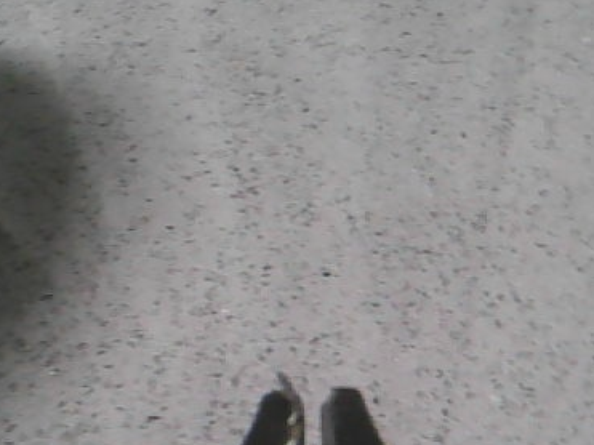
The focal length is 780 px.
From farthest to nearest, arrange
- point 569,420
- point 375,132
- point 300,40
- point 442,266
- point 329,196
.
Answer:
point 300,40 > point 375,132 > point 329,196 > point 442,266 > point 569,420

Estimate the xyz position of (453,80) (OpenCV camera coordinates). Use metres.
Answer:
(0.066, -0.059, 0.330)

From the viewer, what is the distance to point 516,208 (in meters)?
0.283

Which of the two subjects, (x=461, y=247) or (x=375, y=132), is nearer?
(x=461, y=247)

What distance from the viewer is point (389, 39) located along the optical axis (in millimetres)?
350

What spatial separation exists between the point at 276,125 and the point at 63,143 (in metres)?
0.086

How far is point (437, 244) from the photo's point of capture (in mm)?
274

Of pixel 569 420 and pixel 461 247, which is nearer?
pixel 569 420

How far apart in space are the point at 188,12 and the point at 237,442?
0.219 meters

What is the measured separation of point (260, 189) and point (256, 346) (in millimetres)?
69

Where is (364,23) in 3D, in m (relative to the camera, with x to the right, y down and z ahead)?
(0.031, -0.091, 0.359)

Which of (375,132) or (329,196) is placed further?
(375,132)

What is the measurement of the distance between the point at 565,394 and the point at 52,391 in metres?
0.157

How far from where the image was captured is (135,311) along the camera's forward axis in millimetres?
262

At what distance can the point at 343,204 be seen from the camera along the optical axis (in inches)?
11.34

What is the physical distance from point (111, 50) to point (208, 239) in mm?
123

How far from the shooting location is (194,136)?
1.035 feet

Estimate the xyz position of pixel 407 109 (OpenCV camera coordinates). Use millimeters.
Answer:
(45, -46, 320)

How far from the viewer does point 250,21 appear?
364mm

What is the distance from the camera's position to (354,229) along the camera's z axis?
280mm

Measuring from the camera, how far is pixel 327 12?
36.6 centimetres

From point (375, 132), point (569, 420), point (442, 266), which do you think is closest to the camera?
point (569, 420)

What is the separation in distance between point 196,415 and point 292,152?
4.51 inches
